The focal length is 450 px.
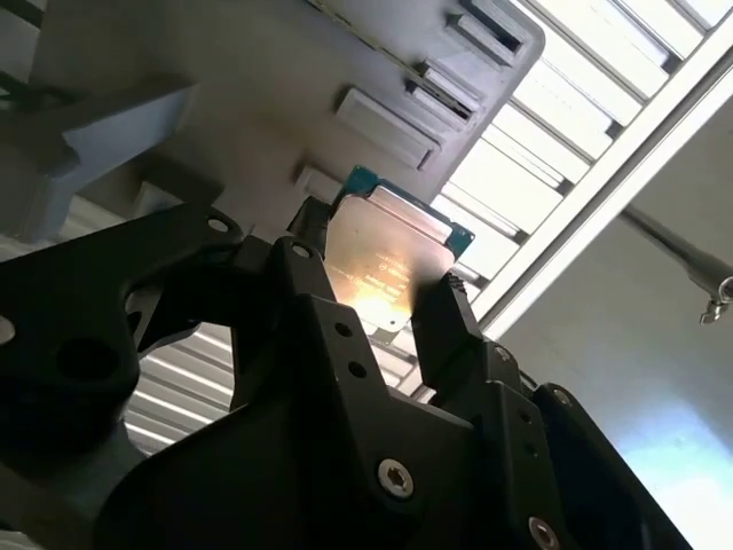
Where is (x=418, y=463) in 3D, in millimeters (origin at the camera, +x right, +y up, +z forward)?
(8, -28, 67)

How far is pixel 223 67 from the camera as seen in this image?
0.757 feet

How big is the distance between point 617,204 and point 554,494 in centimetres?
25.1

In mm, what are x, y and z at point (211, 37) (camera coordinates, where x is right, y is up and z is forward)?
(-77, 118, 224)

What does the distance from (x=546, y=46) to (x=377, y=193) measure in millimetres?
170

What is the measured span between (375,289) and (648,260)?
1.360 metres

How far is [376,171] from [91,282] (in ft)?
0.659

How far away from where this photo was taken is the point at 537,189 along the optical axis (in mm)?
274

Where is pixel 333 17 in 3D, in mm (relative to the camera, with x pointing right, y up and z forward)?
(-16, 125, 220)

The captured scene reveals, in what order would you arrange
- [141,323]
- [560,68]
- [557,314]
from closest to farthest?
1. [141,323]
2. [560,68]
3. [557,314]

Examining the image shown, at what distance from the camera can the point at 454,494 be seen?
7.3 cm

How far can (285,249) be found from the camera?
0.109m

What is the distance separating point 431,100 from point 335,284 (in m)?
0.122

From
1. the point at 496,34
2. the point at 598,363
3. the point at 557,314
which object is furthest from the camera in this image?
the point at 598,363

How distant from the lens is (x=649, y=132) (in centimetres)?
25.7

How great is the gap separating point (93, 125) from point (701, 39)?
289mm

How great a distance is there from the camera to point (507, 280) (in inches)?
12.01

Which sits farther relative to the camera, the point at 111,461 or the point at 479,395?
the point at 479,395

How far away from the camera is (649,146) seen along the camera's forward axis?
26.1cm

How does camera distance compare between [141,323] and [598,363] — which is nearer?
[141,323]

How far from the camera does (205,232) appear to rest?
3.96 inches

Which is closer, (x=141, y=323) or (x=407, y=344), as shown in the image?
(x=141, y=323)

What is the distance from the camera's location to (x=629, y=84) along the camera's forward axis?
246mm
